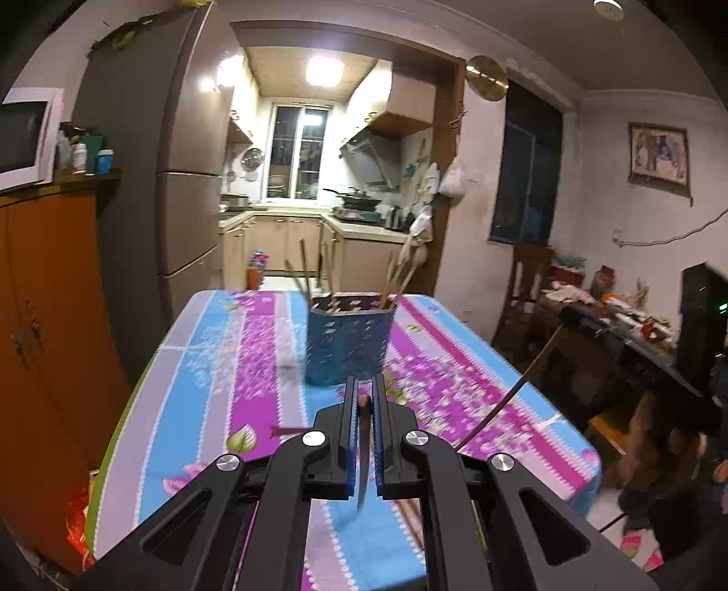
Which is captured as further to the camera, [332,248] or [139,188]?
[332,248]

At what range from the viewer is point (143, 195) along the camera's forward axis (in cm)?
65.6

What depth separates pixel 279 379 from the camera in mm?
470

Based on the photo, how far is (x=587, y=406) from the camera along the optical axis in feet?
3.86

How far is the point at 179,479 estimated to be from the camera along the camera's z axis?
244 millimetres

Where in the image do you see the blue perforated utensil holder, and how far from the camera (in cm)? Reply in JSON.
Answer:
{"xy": [348, 346], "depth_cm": 44.8}

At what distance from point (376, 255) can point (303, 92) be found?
8.308 ft

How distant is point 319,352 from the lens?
44.1cm

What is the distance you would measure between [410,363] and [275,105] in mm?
3795

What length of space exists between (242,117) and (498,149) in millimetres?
2270

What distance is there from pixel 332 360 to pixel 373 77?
2453mm

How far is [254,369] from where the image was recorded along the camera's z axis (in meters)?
0.48

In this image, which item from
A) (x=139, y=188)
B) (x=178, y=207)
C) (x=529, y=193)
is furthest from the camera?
(x=529, y=193)

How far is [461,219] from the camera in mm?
1672

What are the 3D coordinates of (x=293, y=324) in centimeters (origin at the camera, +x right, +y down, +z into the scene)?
(-16.8, 3.6, 66.3)

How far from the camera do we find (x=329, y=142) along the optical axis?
10.672 ft

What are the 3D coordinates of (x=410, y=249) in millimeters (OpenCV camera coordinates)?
(315, -403, 1824)

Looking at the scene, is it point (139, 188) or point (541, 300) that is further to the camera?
point (541, 300)

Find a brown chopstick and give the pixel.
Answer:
(363, 455)
